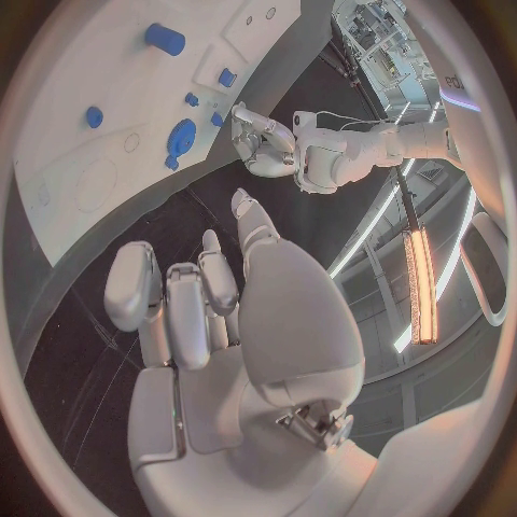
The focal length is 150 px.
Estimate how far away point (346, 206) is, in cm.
110.9
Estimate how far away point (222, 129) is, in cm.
33.6
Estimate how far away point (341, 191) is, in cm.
105.3
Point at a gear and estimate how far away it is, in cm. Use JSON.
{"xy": [181, 139], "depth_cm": 19.7}
